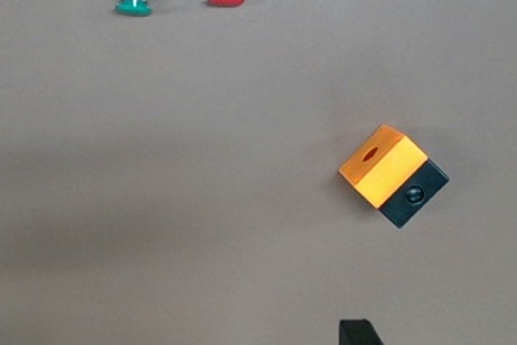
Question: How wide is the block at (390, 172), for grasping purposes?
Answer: It's about 9.0 centimeters across.

